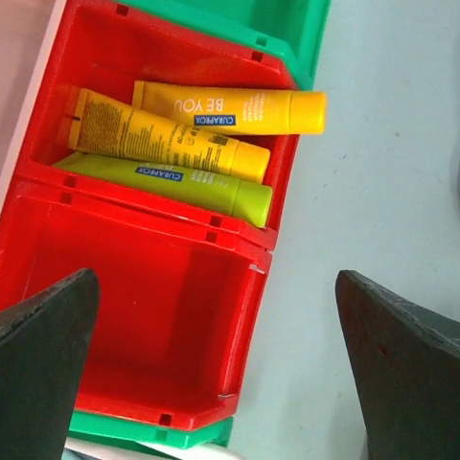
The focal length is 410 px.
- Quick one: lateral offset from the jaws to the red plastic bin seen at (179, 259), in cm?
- 3.0 centimetres to the left
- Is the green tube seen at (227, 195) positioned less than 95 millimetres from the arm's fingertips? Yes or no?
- No
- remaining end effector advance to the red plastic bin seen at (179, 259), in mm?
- Around 109 millimetres
